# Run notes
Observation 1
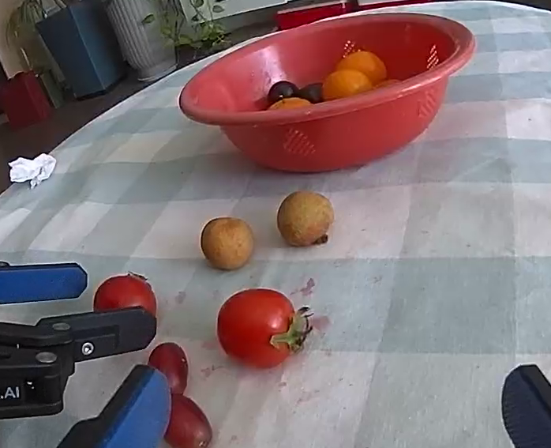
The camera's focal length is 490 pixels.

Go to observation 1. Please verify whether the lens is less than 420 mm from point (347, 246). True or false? True
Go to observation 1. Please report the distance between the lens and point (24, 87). 2510 mm
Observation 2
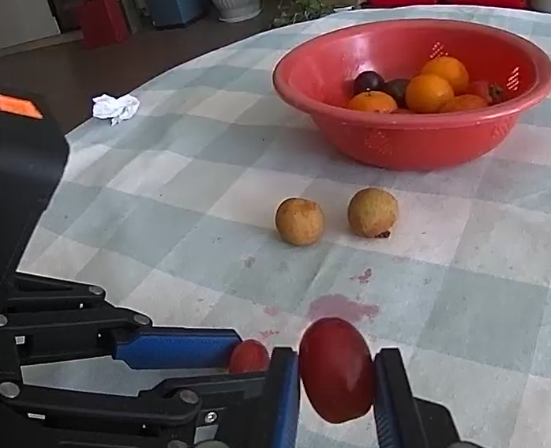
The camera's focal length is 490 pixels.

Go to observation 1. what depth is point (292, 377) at 184 mm
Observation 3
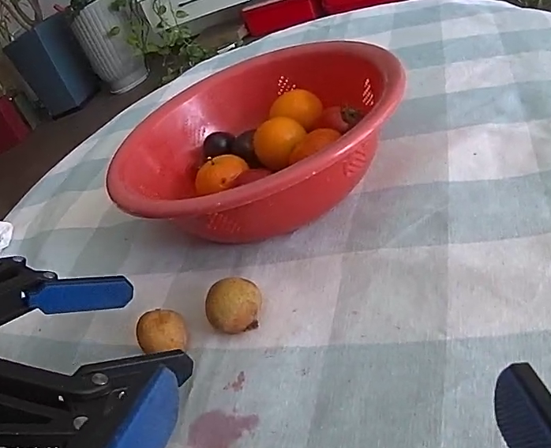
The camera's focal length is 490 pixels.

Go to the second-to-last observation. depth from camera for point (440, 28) 372 mm
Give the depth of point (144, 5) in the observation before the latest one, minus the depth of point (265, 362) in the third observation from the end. 2587 mm
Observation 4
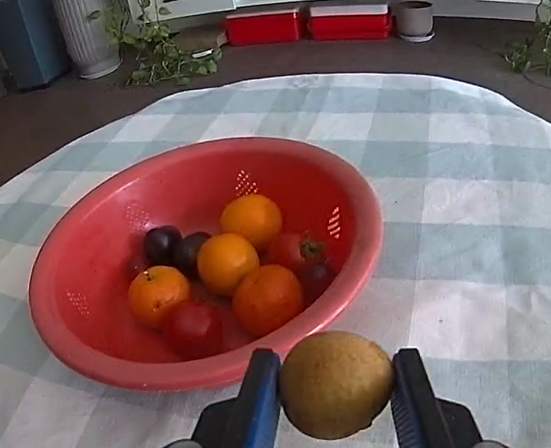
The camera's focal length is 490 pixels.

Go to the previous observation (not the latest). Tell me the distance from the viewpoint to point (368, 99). 315 mm
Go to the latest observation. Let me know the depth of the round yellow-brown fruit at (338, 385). 108 mm
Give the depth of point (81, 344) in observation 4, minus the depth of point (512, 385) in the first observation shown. 109 mm
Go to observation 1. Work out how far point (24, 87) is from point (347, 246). 2859 mm
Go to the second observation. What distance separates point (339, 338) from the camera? 119 mm
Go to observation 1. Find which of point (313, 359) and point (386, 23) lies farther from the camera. Point (386, 23)
